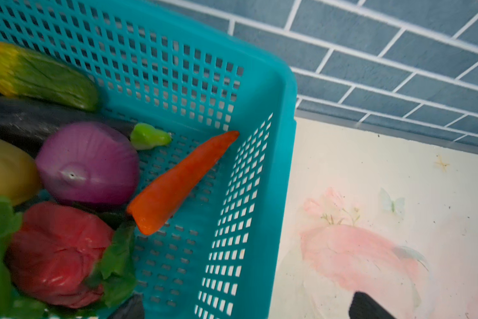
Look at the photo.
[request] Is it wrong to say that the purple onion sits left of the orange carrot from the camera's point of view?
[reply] no
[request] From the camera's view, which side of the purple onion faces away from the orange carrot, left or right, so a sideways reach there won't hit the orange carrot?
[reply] left
